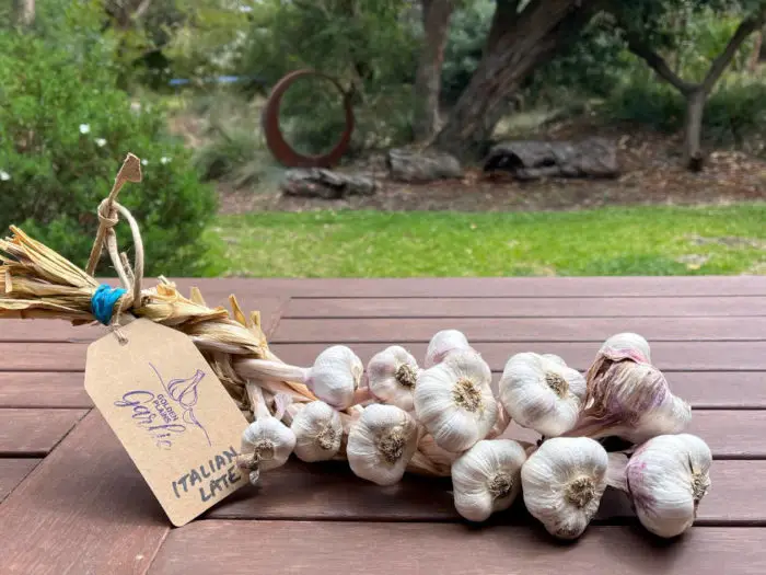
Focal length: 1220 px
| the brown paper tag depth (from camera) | 25.9in |
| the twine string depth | 26.4in |
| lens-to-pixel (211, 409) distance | 26.2in |
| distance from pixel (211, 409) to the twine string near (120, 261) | 3.8in |
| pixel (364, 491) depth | 25.6in |
